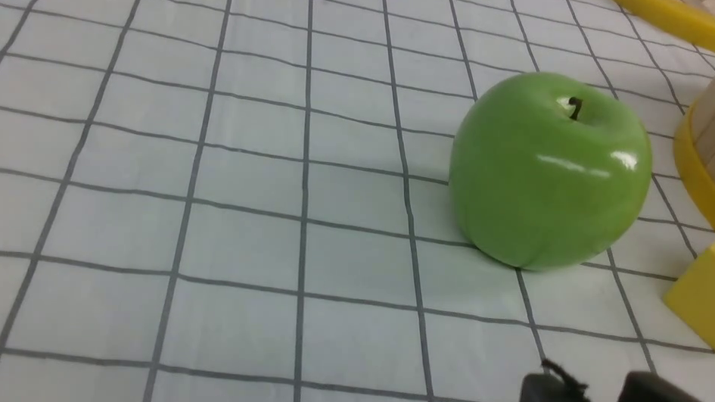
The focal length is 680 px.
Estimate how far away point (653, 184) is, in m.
0.367
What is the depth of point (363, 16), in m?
0.422
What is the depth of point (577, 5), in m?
0.503
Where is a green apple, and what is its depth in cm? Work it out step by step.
Position in the image: (551, 169)
Edge pixels: (454, 138), (640, 211)
Apparent size = √((640 - 454)² + (211 - 138)²) = 200 px
Real size ≈ 7.7 cm
Distance = focal length · real size / apparent size = 680 · 7.7 / 200 = 26.2 cm
